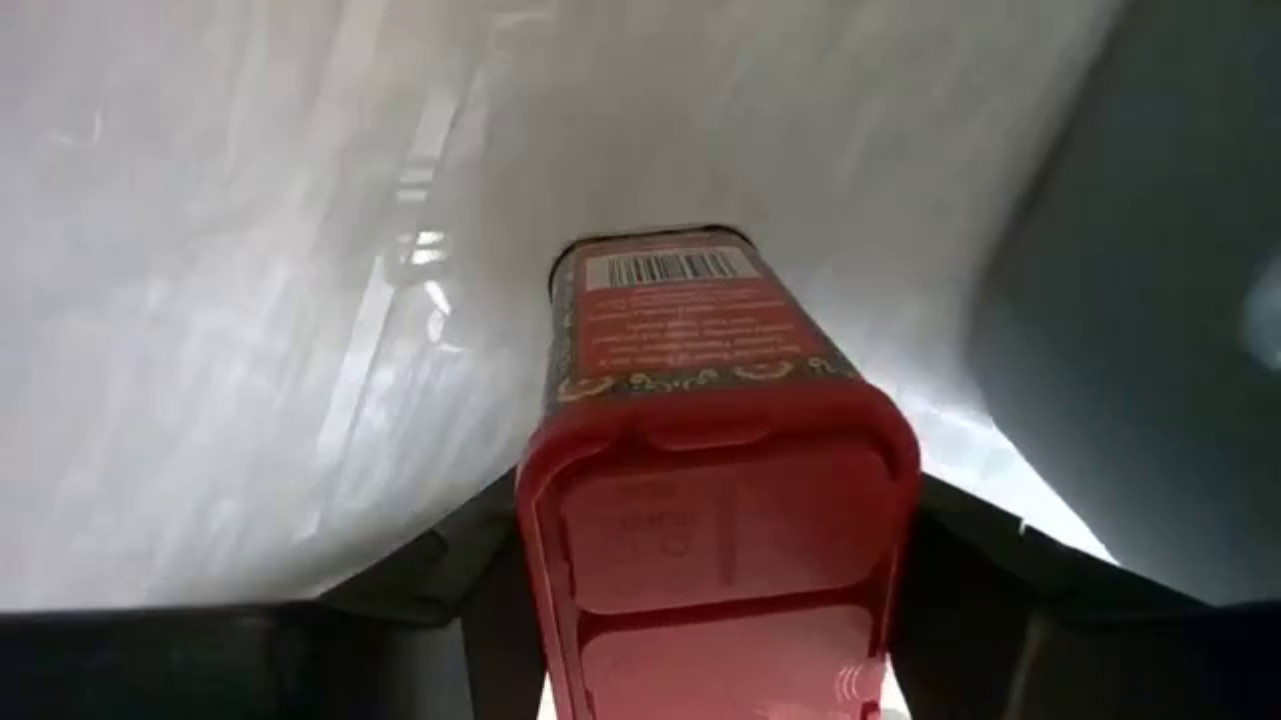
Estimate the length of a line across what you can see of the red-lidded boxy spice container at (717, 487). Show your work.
Real size ≈ 4.3 cm
Opposite edges: (521, 473), (917, 473)
Size in pixels = 917 - 521 = 396 px
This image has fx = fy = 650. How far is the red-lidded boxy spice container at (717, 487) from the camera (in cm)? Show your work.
Distance = focal length × real size / size in pixels = 650 × 4.3 / 396 = 7.1 cm
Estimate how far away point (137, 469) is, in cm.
17.2
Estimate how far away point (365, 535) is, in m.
0.190
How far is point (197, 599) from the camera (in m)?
0.189
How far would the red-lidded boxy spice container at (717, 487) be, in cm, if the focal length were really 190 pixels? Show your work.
Distance = focal length × real size / size in pixels = 190 × 4.3 / 396 = 2.1 cm
